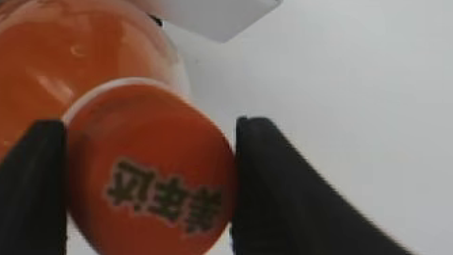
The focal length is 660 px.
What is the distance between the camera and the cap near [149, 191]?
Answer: ~10.7 cm.
